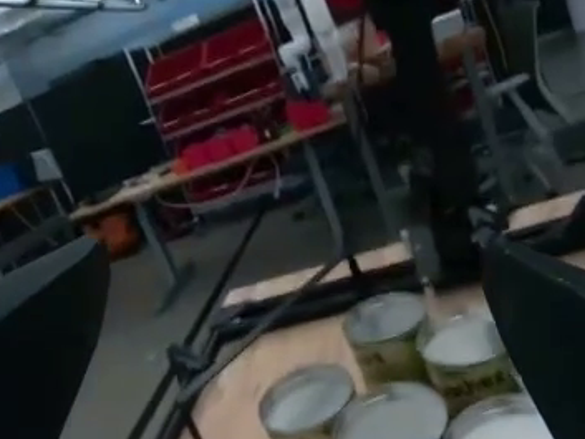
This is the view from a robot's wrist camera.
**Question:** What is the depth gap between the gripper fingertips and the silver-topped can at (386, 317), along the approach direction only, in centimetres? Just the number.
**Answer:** 25.5

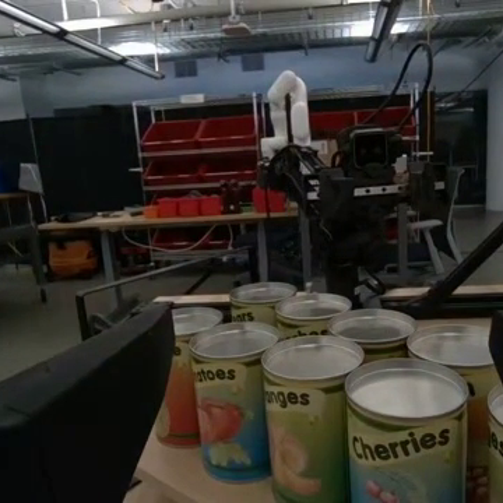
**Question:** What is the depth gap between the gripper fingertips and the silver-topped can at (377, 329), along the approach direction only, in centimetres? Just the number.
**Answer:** 19.7

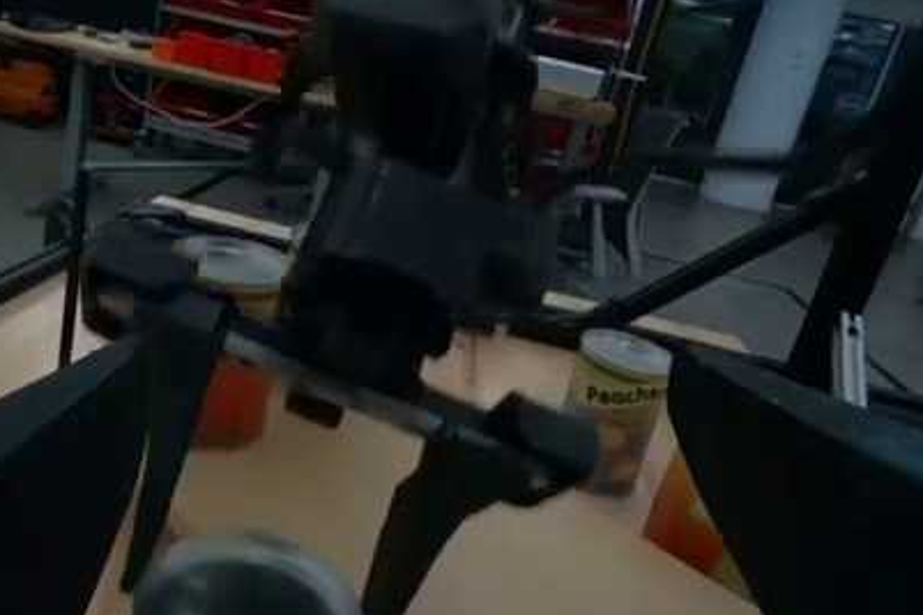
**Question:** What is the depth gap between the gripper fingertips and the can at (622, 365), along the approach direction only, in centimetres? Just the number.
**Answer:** 35.7

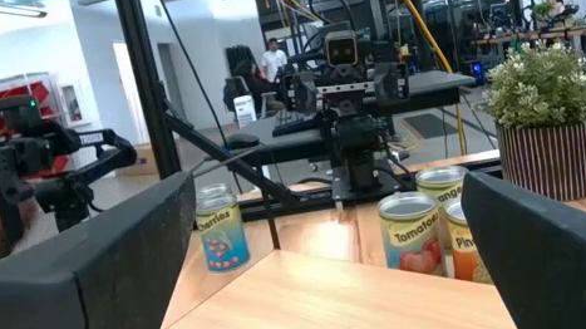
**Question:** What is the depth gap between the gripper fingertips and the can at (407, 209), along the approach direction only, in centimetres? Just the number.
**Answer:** 30.4

